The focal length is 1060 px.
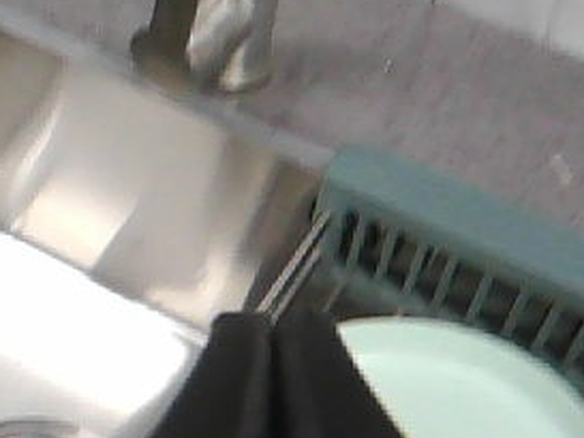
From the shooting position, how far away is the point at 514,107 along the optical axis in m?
0.601

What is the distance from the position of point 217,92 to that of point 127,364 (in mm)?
208

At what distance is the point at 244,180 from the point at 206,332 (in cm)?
14.7

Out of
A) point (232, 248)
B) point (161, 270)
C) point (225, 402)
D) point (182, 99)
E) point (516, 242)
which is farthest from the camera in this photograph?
point (161, 270)

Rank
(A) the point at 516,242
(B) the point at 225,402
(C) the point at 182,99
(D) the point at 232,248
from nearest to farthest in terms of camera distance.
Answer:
(B) the point at 225,402 < (A) the point at 516,242 < (C) the point at 182,99 < (D) the point at 232,248

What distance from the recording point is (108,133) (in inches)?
24.31

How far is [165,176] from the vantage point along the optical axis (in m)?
0.619

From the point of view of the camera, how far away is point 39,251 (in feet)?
2.396

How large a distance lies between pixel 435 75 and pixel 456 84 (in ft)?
0.044

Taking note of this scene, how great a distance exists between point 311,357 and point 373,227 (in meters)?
0.453

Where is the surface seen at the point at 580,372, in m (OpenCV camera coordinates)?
(0.148, 0.078, 0.553)

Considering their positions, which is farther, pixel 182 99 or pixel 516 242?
pixel 182 99

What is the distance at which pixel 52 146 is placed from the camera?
650mm

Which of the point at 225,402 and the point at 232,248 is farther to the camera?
the point at 232,248

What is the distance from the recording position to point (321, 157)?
1.829 ft

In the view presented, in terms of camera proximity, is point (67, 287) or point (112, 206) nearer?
point (112, 206)

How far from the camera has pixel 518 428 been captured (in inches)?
20.12

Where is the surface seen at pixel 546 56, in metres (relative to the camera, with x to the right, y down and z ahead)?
(0.155, -0.098, 0.637)

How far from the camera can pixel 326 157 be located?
0.557 metres

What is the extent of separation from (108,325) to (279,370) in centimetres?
61.7

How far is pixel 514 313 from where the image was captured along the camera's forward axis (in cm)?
54.5

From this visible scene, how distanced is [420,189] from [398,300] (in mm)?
68

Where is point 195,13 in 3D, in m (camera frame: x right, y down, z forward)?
(-0.045, -0.096, 0.489)
